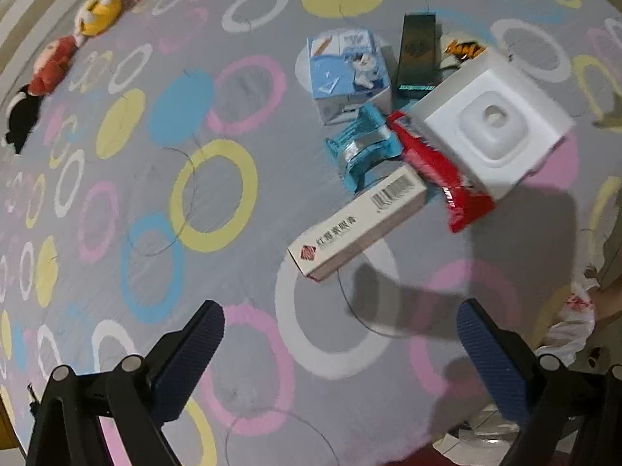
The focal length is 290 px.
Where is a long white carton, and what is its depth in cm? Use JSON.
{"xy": [359, 229], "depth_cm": 18.7}
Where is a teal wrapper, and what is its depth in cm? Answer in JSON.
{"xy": [366, 148], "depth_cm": 21.0}
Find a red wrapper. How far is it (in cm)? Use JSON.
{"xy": [442, 174], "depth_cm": 19.1}
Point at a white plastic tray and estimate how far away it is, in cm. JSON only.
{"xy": [497, 122], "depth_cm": 19.6}
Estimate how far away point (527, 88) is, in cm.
20.1
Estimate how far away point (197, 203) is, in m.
0.250
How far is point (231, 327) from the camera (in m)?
0.214
